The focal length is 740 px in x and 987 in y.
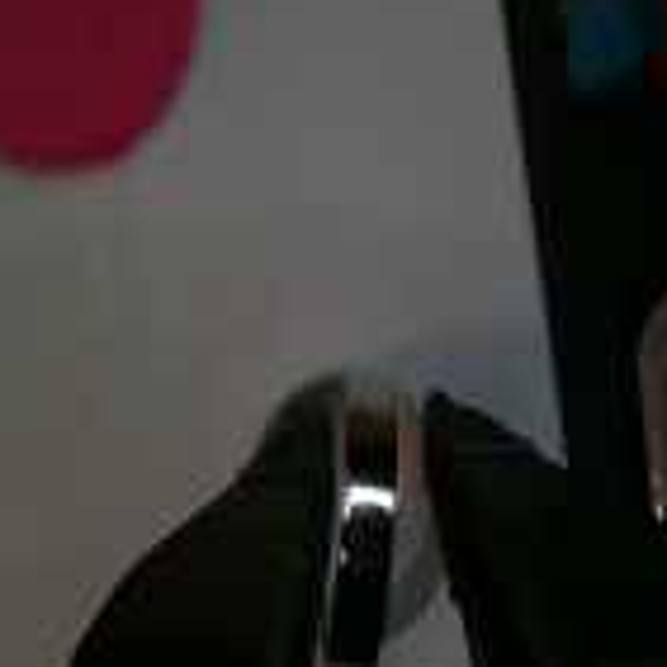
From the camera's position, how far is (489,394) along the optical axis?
0.215 m

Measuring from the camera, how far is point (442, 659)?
212 mm

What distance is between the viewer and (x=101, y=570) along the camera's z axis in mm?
208

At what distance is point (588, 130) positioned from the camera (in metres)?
0.227
